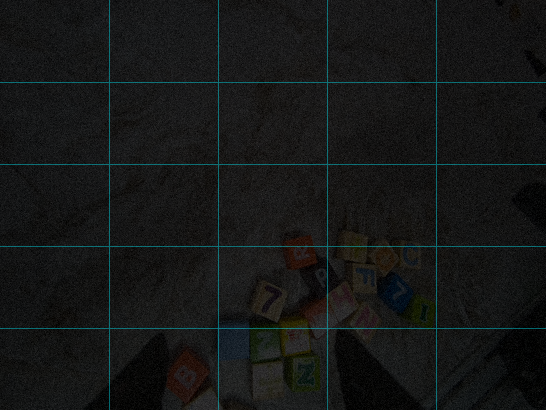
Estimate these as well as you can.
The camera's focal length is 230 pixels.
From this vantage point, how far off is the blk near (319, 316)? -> 23.8 centimetres
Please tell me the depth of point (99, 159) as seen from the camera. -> 21.7 centimetres
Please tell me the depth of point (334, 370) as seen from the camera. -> 24.6 centimetres
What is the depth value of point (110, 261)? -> 20.3 centimetres
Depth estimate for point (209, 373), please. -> 21.0 centimetres
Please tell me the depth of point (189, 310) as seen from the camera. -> 21.5 centimetres
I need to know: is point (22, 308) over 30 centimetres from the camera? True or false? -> false
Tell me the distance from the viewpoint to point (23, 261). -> 18.2 centimetres
